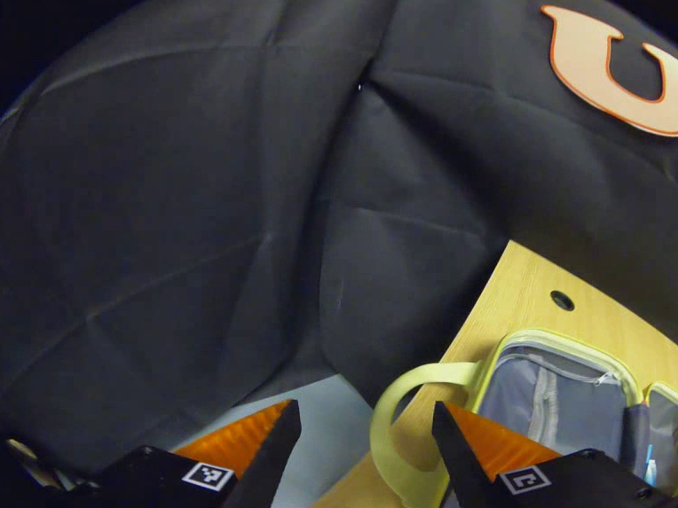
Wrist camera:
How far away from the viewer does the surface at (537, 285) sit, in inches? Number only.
17.7

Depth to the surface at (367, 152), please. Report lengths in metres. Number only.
0.599

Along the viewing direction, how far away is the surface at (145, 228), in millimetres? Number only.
350

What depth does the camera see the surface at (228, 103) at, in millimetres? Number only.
354

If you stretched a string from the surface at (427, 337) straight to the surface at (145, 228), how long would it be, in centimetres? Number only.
77.6

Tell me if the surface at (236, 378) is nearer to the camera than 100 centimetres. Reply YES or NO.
YES.

